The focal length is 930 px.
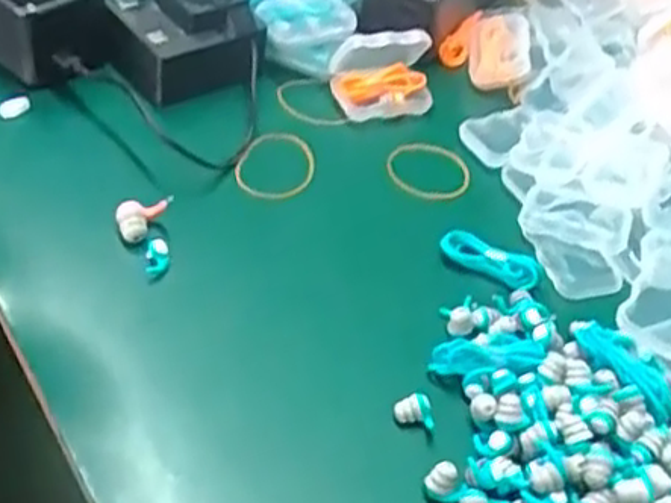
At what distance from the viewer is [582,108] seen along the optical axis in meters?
0.537

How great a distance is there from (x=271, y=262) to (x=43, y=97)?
6.41 inches

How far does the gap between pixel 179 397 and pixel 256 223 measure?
10.9 centimetres

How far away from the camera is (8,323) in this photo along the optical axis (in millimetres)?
404

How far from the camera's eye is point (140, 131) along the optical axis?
1.547 ft

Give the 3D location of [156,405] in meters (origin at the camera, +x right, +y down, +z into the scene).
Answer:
(-0.071, 0.061, 0.376)

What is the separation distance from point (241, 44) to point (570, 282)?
8.67 inches

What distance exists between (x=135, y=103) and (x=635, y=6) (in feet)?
1.107

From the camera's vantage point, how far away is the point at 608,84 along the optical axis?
536 millimetres

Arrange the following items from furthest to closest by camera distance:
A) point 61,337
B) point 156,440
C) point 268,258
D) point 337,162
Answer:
point 337,162 > point 268,258 > point 61,337 > point 156,440

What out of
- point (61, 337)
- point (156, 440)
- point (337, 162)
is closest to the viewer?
point (156, 440)

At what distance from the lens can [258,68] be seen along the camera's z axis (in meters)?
0.524

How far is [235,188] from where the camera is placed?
0.471m

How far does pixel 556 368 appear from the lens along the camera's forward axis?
388 mm

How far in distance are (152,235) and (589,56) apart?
0.952ft

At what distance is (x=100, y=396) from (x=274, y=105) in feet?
0.688

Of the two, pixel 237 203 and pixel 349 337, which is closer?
pixel 349 337

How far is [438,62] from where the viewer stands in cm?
57.1

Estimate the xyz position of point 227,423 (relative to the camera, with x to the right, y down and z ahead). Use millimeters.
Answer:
(-43, 69, 376)

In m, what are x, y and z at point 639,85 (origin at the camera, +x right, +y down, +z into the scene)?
(0.175, -0.095, 0.531)

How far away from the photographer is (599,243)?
17.94 inches

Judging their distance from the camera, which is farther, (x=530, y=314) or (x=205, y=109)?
(x=205, y=109)
